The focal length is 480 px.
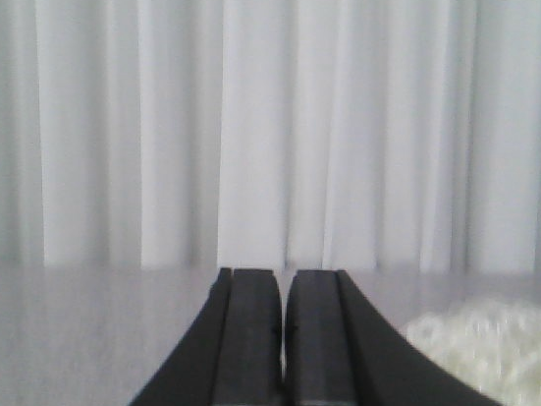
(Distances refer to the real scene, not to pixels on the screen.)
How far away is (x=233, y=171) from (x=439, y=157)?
0.994 ft

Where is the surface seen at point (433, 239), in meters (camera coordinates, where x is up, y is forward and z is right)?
(-0.054, 0.718, 0.244)

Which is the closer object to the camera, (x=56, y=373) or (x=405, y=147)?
(x=56, y=373)

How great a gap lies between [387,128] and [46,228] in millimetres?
539

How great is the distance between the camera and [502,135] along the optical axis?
0.701 meters

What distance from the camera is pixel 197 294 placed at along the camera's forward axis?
2.048ft

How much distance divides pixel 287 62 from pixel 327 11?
0.091 meters

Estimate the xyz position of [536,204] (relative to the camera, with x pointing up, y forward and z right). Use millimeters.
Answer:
(-3, 704, 393)

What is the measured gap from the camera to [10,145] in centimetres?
75.6

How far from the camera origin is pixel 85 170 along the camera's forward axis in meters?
0.751

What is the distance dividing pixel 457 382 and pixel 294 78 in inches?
26.89

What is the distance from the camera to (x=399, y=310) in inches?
22.11

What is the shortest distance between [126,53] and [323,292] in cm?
69.7

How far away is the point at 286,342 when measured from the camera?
9.5 centimetres

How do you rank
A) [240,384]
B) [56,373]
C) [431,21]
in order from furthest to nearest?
[431,21], [56,373], [240,384]

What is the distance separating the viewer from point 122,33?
0.717m

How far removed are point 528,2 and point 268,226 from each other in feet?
1.620

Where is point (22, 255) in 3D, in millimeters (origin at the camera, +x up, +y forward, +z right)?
(-82, 787, -395)

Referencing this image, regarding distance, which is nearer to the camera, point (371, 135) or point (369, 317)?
point (369, 317)

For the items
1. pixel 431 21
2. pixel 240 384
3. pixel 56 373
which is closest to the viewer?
pixel 240 384

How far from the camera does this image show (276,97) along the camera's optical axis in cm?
71.6

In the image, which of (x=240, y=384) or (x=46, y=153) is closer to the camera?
(x=240, y=384)

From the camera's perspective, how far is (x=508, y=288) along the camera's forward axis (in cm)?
65.0
